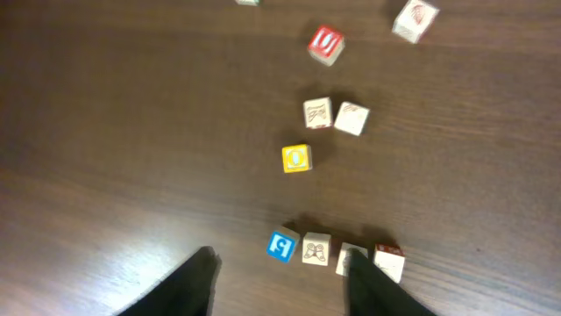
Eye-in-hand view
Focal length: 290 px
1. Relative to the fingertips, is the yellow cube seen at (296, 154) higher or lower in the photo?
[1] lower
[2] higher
2
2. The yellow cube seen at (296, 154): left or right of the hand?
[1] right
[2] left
1
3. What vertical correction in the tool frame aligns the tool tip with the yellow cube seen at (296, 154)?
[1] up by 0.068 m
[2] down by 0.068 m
2
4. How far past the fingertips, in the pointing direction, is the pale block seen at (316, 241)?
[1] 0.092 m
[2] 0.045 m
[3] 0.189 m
3
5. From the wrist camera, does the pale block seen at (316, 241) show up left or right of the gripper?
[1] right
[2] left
1
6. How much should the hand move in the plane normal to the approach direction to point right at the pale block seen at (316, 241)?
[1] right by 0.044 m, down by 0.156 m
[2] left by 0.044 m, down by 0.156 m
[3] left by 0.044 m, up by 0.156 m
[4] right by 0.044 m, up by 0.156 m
1
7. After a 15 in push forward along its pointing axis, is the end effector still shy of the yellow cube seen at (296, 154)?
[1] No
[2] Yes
1
